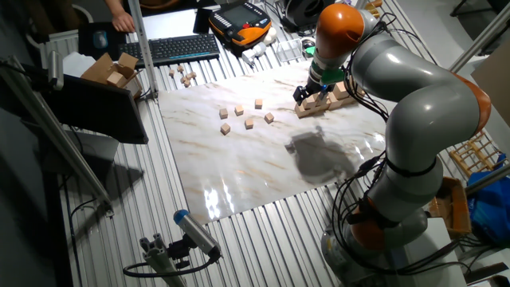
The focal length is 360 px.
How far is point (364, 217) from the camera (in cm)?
94.8
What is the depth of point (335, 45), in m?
0.991
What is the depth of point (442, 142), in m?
0.713
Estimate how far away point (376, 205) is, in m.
0.920
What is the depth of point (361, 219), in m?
0.956
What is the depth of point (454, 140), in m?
0.718
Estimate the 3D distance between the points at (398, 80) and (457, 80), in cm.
11.7
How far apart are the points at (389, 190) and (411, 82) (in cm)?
26.1
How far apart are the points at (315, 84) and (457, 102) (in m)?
0.541
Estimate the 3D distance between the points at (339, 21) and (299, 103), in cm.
41.2
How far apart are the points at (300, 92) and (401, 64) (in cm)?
45.3
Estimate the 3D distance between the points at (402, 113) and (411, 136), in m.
0.049
